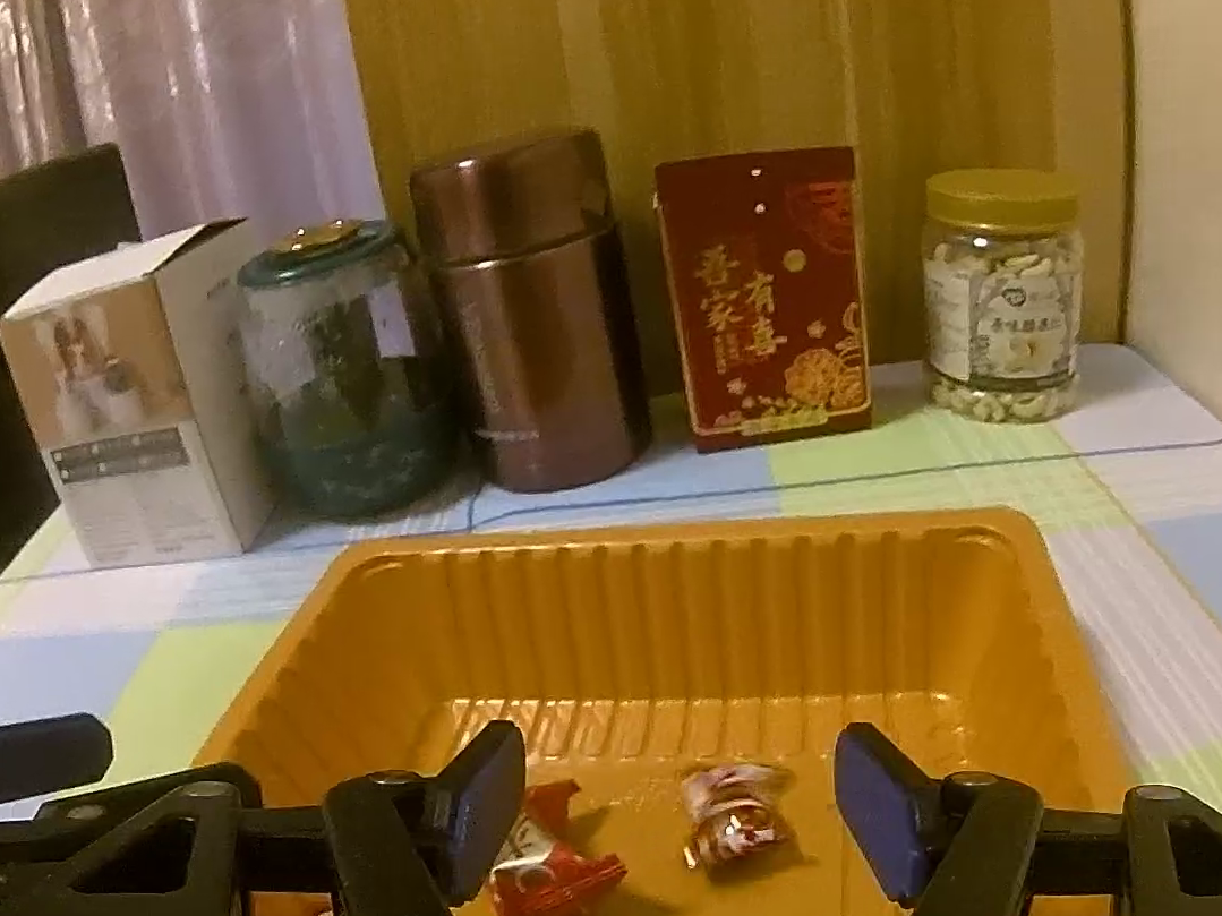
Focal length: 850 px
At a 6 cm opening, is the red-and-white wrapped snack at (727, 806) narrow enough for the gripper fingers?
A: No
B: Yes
B
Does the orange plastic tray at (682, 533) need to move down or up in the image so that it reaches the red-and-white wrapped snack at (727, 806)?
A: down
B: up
A
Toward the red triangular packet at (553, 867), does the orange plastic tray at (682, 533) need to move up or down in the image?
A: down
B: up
A
